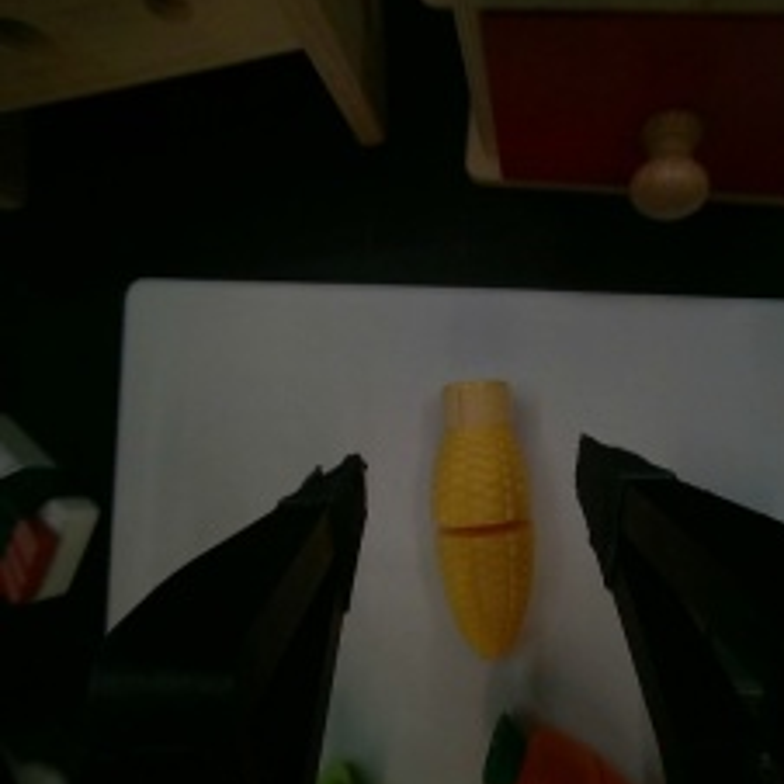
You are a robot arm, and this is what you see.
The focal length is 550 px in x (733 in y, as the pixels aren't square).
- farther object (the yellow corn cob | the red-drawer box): The yellow corn cob
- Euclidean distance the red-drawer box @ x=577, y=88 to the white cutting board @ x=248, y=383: 17.3 cm
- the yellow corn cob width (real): 3.4 cm
